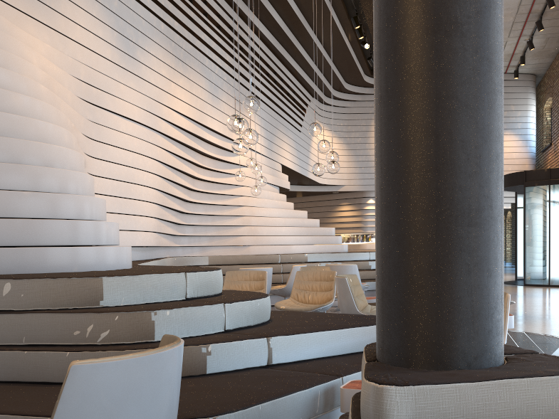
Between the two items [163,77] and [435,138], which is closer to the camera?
[435,138]

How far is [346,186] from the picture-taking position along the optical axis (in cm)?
1924

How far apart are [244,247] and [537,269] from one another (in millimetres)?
7548

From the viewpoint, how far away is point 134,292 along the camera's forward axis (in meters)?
3.54

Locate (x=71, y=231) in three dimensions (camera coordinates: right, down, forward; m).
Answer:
(-1.38, 0.15, 4.20)

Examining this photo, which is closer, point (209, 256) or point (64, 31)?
point (64, 31)

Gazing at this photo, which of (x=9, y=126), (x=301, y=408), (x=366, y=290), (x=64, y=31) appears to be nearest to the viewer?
(x=301, y=408)

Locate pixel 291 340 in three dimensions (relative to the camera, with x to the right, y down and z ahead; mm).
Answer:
(70, 756, 3572)

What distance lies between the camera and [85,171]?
5118mm

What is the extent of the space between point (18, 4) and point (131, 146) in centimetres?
210

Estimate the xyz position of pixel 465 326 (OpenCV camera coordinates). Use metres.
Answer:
(0.51, 0.32, 1.69)

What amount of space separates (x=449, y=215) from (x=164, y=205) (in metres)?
7.16

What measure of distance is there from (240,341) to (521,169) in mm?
17588

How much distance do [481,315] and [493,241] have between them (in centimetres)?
21

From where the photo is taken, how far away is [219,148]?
1066cm

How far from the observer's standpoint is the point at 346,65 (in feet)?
55.5

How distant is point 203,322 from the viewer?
3.52 meters

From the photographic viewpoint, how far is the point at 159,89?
26.5 feet

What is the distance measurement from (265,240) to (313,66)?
587 cm

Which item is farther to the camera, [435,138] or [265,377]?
[265,377]

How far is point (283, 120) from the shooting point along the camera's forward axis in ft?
47.1

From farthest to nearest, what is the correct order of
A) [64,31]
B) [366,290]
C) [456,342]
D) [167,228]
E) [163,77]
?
[366,290], [167,228], [163,77], [64,31], [456,342]

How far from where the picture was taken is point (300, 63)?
15.4m
